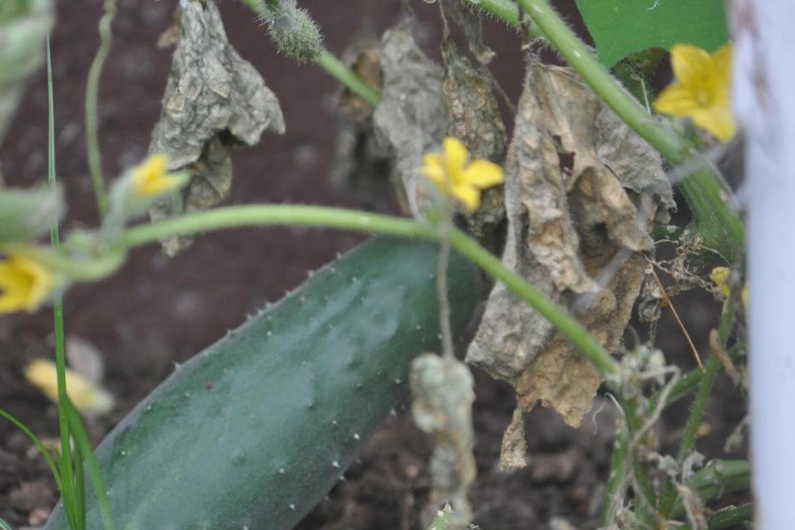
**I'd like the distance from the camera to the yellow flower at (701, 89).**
56.4cm.

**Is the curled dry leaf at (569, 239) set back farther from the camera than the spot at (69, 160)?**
No.

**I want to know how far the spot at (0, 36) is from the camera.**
50.7cm.

